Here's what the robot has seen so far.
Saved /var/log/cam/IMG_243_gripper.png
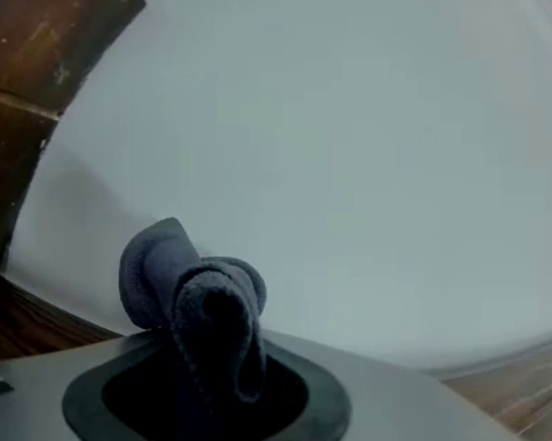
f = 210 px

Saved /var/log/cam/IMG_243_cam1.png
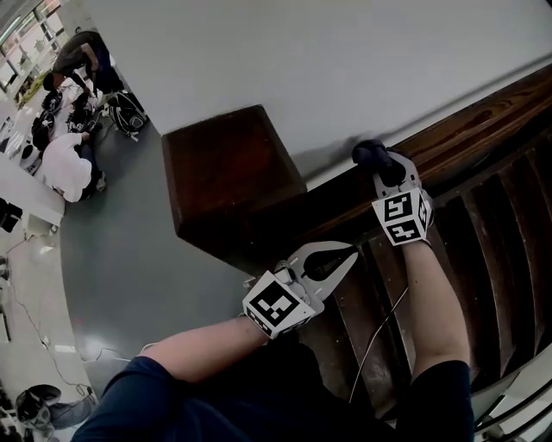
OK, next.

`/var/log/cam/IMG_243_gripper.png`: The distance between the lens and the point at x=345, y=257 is 14.1 cm.
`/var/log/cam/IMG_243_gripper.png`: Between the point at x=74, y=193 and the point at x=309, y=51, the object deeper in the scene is the point at x=309, y=51.
